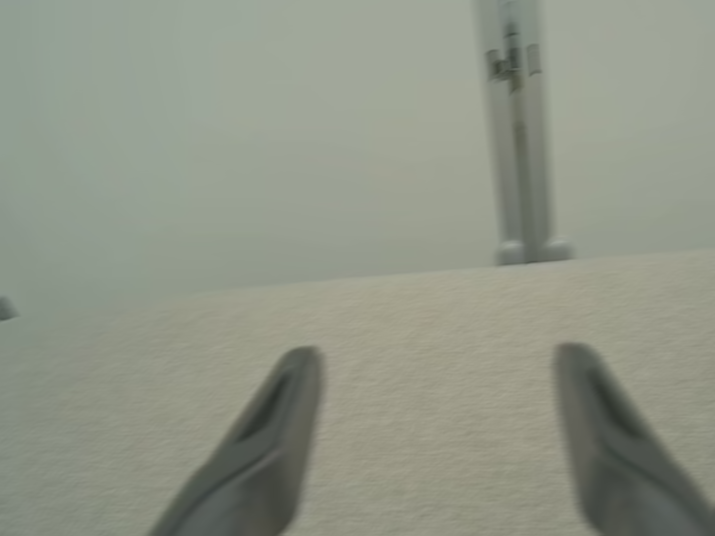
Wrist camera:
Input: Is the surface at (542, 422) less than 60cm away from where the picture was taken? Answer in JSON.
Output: {"result": true}
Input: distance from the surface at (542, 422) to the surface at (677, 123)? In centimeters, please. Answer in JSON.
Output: {"result_cm": 56.9}
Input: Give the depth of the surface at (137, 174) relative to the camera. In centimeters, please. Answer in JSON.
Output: {"result_cm": 97.1}
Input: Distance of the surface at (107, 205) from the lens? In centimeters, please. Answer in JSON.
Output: {"result_cm": 101.9}
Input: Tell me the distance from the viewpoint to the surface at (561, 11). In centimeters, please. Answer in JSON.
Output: {"result_cm": 70.4}
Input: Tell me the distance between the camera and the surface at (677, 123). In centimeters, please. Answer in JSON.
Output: {"result_cm": 71.5}
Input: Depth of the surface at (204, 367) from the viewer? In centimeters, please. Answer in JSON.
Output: {"result_cm": 45.6}
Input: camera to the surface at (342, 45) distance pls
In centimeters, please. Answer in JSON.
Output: {"result_cm": 79.2}
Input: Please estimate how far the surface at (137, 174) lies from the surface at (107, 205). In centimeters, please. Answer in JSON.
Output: {"result_cm": 9.2}
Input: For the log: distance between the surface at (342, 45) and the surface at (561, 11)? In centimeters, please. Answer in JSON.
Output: {"result_cm": 27.7}
